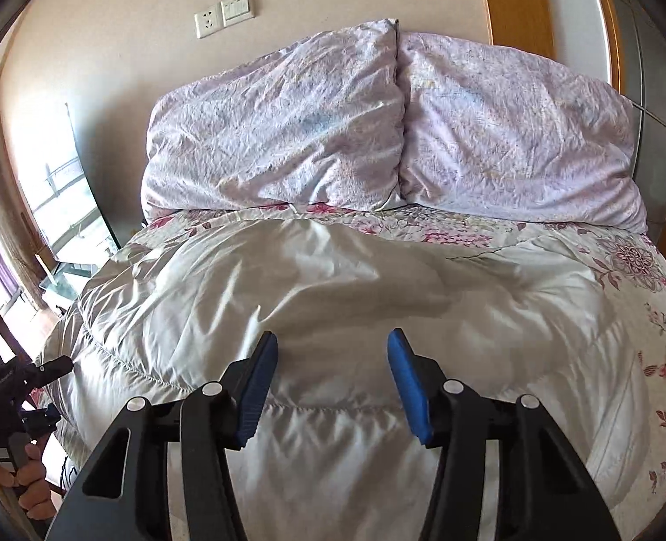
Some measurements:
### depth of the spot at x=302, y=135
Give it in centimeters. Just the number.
42.4

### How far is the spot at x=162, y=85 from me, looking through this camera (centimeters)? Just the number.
52.9

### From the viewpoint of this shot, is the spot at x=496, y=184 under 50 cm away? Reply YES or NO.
YES

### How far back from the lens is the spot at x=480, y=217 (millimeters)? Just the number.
378

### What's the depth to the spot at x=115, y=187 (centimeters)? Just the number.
79.7

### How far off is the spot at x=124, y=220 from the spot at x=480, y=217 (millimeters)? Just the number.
1208

